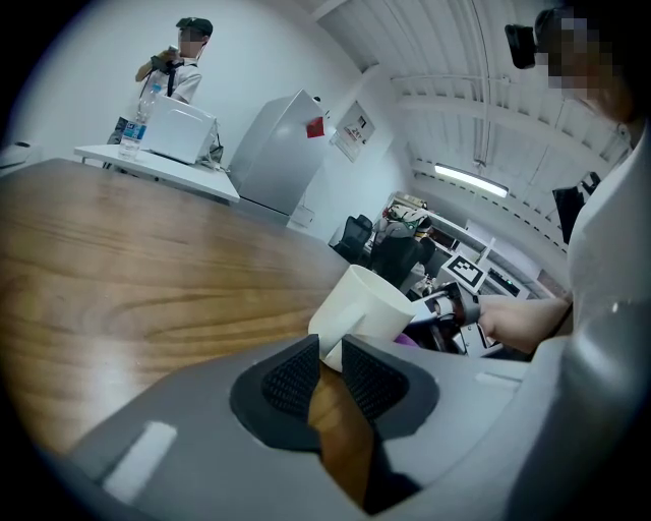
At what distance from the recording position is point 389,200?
2830mm

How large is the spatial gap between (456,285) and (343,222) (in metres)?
2.232

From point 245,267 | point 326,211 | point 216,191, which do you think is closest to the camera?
point 245,267

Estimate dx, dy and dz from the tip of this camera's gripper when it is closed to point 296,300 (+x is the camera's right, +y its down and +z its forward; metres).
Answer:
(-0.053, 0.005, 0.101)

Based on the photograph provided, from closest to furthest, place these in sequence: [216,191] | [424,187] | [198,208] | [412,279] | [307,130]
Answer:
[198,208]
[216,191]
[307,130]
[412,279]
[424,187]

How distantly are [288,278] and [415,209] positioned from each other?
3028 mm

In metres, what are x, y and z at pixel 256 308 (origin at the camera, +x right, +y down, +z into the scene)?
(-0.079, 0.055, 0.157)

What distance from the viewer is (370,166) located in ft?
6.536

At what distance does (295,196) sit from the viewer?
122.9cm

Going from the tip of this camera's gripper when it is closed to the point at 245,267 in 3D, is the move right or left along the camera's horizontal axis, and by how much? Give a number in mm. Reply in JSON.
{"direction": "left", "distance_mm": 130}

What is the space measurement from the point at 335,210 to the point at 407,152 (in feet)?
6.627

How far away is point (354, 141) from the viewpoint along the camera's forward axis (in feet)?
5.210

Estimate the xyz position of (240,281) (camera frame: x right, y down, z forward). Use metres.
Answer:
(-0.111, 0.028, 0.178)

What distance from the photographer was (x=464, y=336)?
155 millimetres

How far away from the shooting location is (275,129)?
790mm

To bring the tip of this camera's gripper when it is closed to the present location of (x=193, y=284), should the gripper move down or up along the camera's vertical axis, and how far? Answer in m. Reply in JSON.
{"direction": "up", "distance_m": 0.028}

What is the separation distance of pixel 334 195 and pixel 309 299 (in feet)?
6.250

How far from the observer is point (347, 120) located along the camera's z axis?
1.370 meters

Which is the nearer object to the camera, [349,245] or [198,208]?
[198,208]

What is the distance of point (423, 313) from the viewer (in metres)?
0.178

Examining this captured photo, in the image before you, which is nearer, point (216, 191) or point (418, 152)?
point (216, 191)

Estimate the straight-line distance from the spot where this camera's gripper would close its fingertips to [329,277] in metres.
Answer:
0.250

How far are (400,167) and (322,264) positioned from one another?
306.7 cm

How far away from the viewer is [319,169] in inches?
61.85

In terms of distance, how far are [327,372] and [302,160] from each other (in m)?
1.297

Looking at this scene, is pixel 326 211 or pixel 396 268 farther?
pixel 326 211

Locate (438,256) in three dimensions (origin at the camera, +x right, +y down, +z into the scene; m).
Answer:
(1.846, -0.044, 2.250)
